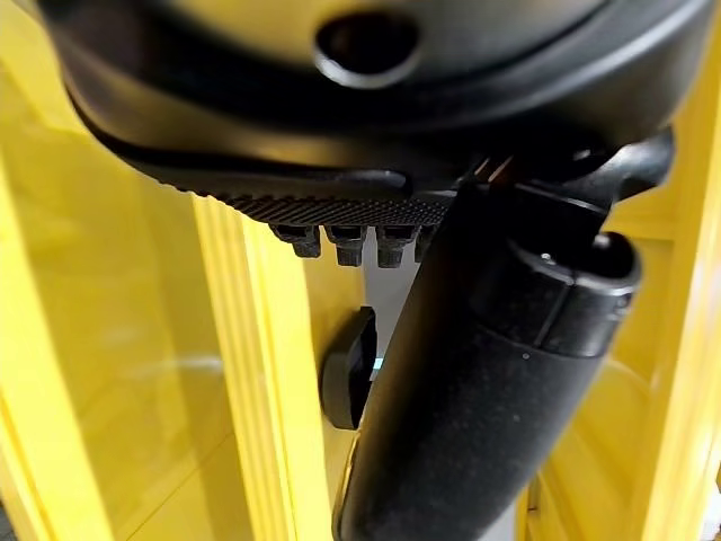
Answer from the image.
### How far away does the surface at x=361, y=206 sit from the point where this was shot, in inches? Number only.
3.2

### Is the surface at x=499, y=491 more distant from the camera than 1 inch? (yes/no)
Yes.

### I want to know how far the surface at x=308, y=203 is from the camera. I need it in inches. Number only.
3.2

